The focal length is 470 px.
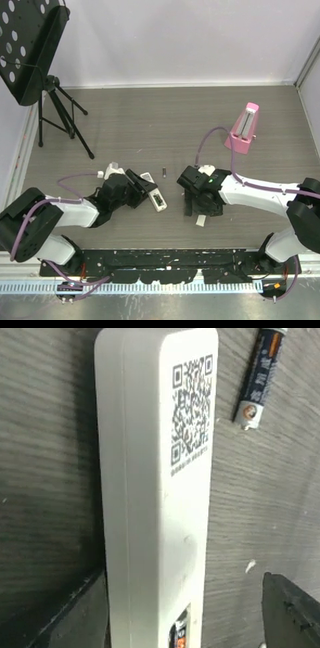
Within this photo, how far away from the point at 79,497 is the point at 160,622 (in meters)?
0.045

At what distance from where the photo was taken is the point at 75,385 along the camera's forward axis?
125 millimetres

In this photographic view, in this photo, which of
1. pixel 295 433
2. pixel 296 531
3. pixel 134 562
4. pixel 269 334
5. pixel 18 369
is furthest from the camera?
pixel 296 531

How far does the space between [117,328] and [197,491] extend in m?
0.053

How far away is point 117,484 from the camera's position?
4.98 inches

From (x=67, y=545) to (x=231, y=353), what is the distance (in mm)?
94

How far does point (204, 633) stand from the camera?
0.740 feet

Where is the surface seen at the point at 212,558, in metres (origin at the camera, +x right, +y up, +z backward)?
(0.025, -0.032, -0.211)

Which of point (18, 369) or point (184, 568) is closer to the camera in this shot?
point (18, 369)

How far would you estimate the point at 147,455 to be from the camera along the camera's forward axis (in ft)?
0.391

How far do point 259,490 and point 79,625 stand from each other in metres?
0.140

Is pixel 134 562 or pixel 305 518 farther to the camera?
pixel 305 518

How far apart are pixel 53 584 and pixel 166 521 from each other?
39mm

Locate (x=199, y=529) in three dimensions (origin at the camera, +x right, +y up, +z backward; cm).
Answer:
(1.3, -1.4, -15.1)

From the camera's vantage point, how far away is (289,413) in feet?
0.759

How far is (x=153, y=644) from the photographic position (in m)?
0.144

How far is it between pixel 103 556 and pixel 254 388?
0.290 ft

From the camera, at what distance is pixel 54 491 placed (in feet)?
0.420

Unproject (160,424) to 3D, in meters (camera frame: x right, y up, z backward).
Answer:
(0.000, 0.015, -0.114)

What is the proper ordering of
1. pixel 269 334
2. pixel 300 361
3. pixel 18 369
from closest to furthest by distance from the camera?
pixel 18 369, pixel 269 334, pixel 300 361

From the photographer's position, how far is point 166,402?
0.114 m

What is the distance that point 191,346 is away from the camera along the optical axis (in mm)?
119

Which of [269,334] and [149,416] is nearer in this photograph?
[149,416]
